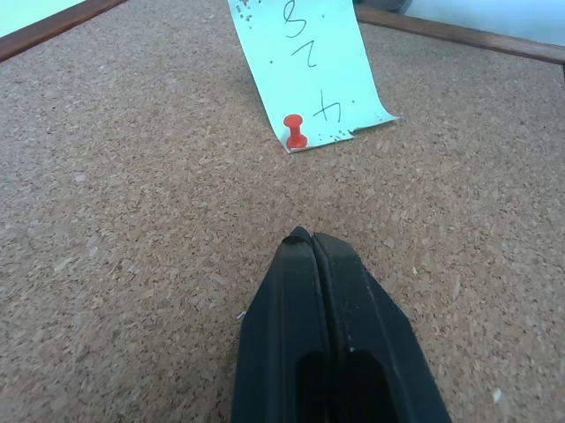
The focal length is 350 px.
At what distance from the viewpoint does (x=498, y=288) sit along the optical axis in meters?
0.099

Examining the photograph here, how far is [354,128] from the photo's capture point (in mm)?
143

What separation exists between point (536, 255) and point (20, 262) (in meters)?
0.156

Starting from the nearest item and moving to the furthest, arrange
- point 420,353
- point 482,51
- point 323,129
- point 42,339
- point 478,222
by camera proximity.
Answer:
point 420,353, point 42,339, point 478,222, point 323,129, point 482,51

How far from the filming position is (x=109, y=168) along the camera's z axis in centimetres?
12.6

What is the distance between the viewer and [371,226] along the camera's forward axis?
112 mm

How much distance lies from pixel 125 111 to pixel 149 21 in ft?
0.299

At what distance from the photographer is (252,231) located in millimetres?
110

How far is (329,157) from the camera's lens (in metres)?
0.133

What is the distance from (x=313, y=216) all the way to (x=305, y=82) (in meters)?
0.065

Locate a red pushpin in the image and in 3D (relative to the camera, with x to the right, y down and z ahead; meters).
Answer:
[297,132], at (0.005, -0.030, 0.129)

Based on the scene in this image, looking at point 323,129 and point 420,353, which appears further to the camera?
point 323,129

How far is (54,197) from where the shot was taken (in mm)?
116

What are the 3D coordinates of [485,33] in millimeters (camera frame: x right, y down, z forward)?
(118, -105, 199)

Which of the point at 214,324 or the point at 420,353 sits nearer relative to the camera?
the point at 420,353

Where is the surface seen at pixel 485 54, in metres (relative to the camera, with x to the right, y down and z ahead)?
(0.111, -0.088, 0.189)

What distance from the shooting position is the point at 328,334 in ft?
0.205
